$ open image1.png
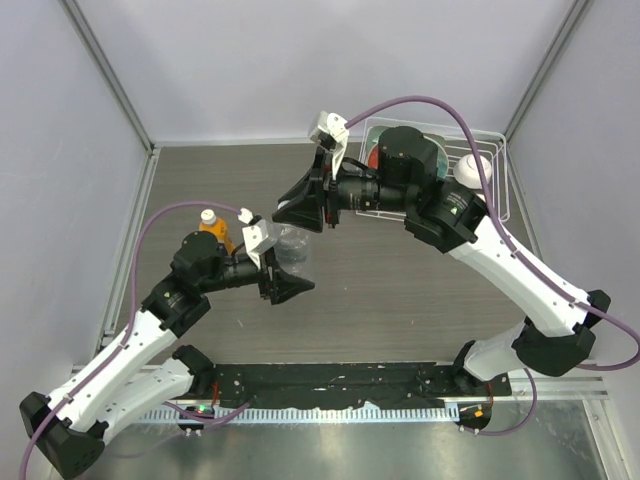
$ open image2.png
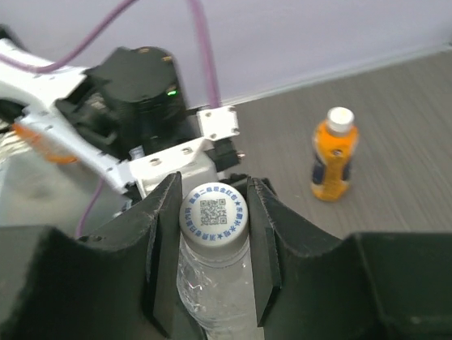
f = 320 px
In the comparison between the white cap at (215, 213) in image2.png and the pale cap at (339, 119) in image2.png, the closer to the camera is the white cap.
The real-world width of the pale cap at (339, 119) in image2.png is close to 3 centimetres.
